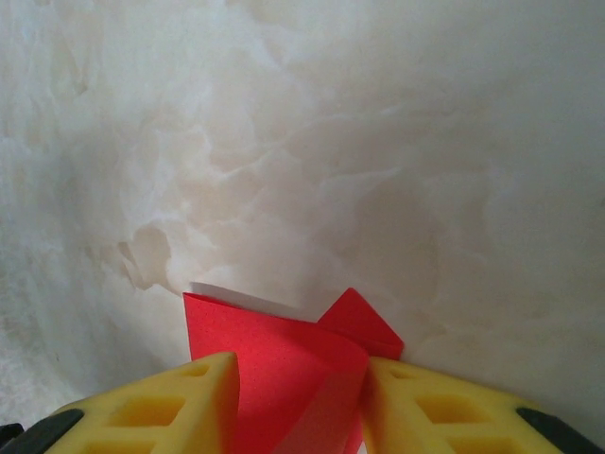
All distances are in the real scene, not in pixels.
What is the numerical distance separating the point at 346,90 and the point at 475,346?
6.0 cm

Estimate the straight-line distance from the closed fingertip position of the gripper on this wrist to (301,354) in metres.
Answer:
0.008

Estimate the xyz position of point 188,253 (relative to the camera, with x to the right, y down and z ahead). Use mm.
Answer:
(-40, 8, 129)

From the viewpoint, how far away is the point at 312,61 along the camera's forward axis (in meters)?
0.085

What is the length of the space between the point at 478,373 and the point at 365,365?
2.6cm

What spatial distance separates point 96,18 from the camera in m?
0.137

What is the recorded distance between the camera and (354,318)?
0.091 m

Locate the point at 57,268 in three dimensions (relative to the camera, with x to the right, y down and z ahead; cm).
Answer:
(-14.2, 2.1, 21.2)

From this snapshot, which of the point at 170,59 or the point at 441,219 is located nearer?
the point at 441,219

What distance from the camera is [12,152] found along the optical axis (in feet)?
0.727

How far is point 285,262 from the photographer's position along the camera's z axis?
10.2 cm

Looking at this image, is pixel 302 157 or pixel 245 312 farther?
pixel 245 312

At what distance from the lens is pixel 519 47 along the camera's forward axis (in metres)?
0.061

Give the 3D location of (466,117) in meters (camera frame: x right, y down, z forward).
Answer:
(0.030, -0.021, 0.068)

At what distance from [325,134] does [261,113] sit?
2.1 cm

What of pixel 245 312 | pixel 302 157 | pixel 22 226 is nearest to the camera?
pixel 302 157

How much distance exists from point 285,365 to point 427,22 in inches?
3.56

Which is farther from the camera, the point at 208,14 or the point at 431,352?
the point at 208,14

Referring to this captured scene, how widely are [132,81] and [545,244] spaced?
13.4 centimetres

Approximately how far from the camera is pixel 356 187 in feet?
0.276

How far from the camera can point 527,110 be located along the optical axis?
0.202 ft

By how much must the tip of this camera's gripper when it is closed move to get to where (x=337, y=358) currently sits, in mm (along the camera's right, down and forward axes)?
(8, -3, 1)

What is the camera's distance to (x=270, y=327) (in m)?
0.107

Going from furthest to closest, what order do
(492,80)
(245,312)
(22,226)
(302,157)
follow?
(22,226)
(245,312)
(302,157)
(492,80)

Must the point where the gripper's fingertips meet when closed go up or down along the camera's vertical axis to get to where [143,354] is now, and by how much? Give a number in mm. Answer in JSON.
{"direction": "down", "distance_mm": 20}

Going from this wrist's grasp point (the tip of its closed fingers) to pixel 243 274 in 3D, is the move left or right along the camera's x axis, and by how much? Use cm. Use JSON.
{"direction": "left", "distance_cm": 1.9}

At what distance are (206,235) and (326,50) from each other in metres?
0.068
